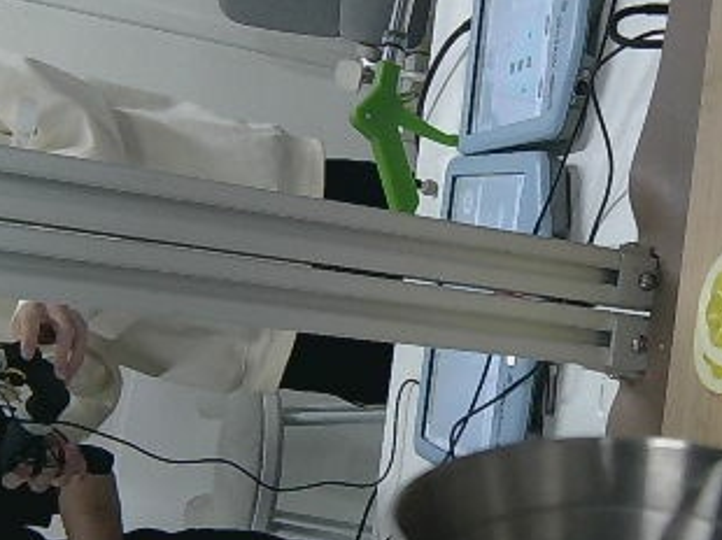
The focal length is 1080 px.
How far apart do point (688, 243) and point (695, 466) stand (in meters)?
0.330

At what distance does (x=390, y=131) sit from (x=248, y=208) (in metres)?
0.638

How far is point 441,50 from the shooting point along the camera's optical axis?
120.0 centimetres

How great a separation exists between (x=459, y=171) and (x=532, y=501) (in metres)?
0.863

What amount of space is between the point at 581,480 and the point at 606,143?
61.1cm

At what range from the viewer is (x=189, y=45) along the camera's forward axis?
2.472 meters

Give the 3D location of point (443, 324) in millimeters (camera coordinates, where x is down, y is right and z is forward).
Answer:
(27, 40, 523)

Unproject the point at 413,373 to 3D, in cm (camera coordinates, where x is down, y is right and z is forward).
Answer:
(11.5, 5.8, 119.8)

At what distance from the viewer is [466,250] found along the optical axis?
1.727 feet

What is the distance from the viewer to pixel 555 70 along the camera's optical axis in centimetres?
89.0

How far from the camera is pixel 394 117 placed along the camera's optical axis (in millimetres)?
1119

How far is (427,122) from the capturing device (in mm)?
1144

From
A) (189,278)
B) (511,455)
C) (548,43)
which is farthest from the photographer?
(548,43)

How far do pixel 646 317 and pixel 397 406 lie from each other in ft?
2.314

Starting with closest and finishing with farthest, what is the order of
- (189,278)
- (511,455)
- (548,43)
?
(511,455) → (189,278) → (548,43)

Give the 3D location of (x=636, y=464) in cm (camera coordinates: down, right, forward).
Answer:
(3.8, 5.3, 20.4)

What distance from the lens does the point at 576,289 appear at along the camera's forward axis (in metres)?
0.543

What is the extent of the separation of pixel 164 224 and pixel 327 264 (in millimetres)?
74

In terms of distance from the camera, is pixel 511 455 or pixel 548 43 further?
pixel 548 43

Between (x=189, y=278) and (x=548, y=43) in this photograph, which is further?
(x=548, y=43)

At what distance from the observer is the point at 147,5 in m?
2.447

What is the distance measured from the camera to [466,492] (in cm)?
20.0
